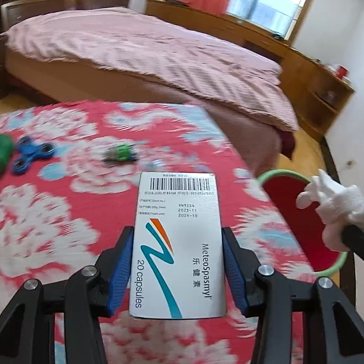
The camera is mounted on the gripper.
I want to know how far the small green toy at (121, 154) is from the camera. Report lengths in centimetres. Answer in a sentence.
Answer:
From the lens, the small green toy at (121, 154) is about 27.3cm away.
What distance is the white medicine box at (178, 242) from the camera at, in centimetres? Answer in a sentence.
Answer:
The distance between the lens and the white medicine box at (178, 242) is 10.7cm.
Identify whichever of the blue fidget spinner at (34, 154) and the table at (13, 225) lies farther from the camera. Answer in a sentence.
Answer:
Between the blue fidget spinner at (34, 154) and the table at (13, 225), the one lying at greater depth is the blue fidget spinner.
